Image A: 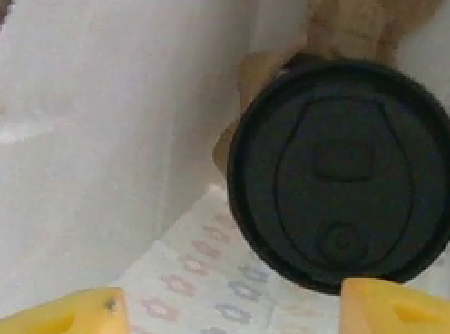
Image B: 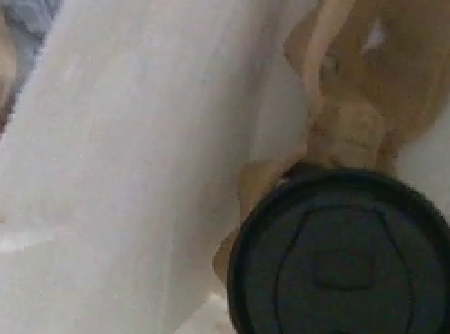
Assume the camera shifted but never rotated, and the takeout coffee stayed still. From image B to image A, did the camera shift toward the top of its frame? no
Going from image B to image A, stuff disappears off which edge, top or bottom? top
